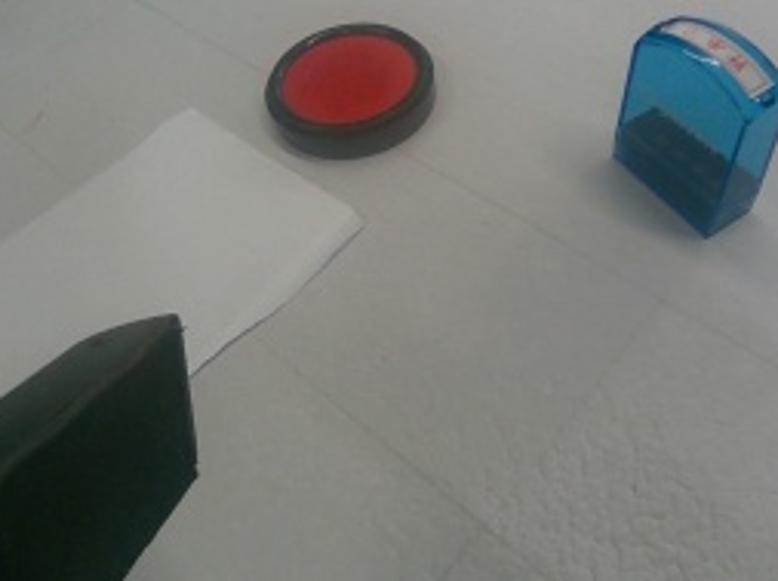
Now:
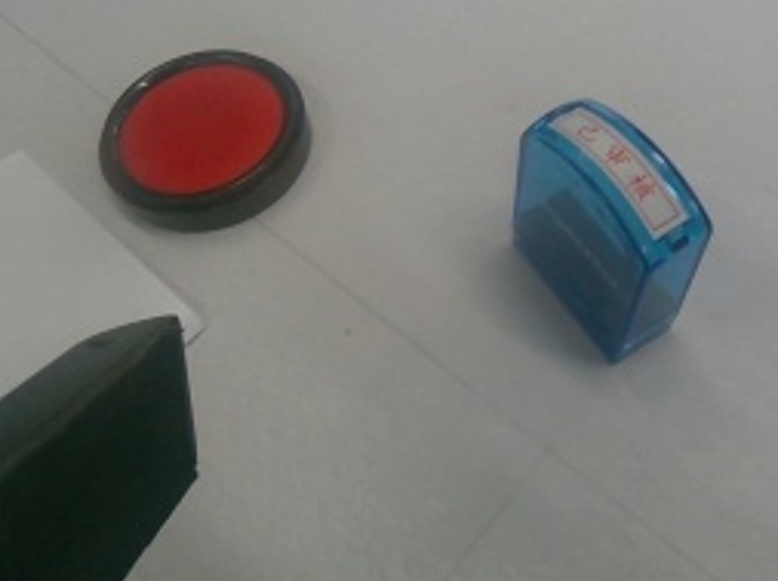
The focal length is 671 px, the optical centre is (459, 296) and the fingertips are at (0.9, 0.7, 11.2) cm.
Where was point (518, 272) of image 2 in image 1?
[619, 177]
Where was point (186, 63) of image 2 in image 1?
[333, 32]
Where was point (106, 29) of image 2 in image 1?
[254, 17]
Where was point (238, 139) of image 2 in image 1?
[381, 86]
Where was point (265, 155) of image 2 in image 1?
[405, 97]
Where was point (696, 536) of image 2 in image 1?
out of view
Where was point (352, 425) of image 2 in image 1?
[496, 289]
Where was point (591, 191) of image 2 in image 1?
[699, 69]
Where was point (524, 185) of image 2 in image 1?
[631, 93]
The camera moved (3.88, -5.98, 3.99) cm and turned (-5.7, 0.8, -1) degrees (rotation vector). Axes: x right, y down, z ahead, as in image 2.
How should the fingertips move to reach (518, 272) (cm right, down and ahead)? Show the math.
Match in image 1: (619, 177)
Lens distortion: small
Corrected for the turn = (619, 177) rotated by (5.7, -0.8, 1) degrees = (615, 110)
Parallax in y = 110 - 272 = -162 px
Pixels from centre = 110 - 296 = -186 px
Depth = (focal length × move down - pixels from centre × move ahead) / parallax = (671 × (-5.98) - (-186) × 3.99) / (-162) = (-4012.58 - (-742.14)) / (-162) = -3270.44 / (-162) = 20.2 cm
Right of the camera = (x - centre x) × depth / focal length = (518 - 459) × 20.2 / 671 = 1.8 cm
Down from the camera = (y - centre y) × depth / focal length = (272 - 296) × 20.2 / 671 = -0.7 cm
Offset = (right, down, depth) - fingertips = (1.8, -0.7, 20.2) - (0.9, 0.7, 11.2) = (0.9, -1.4, 9.0) cm
Between the fingers? no
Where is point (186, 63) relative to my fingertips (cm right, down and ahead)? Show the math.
Match in image 1: (333, 32)
Lens distortion: small
Corrected for the turn = (333, 32) rotated by (5.7, -0.8, 1) degrees = (323, -52)
Parallax in x = 323 - 186 = 137 px
Pixels from centre = 323 - 459 = -136 px
Depth = (focal length × move right - pixels from centre × move ahead) / parallax = (671 × 3.88 - (-136) × 3.99) / 137 = (2603.48 - (-542.64)) / 137 = 3146.12 / 137 = 23.0 cm
Right of the camera ≈ -9.4 cm
Down from the camera ≈ -8.1 cm
Offset = (right, down, depth) - fingertips = (-9.4, -8.1, 23.0) - (0.9, 0.7, 11.2) = (-10.3, -8.8, 11.8) cm
Between the fingers? no
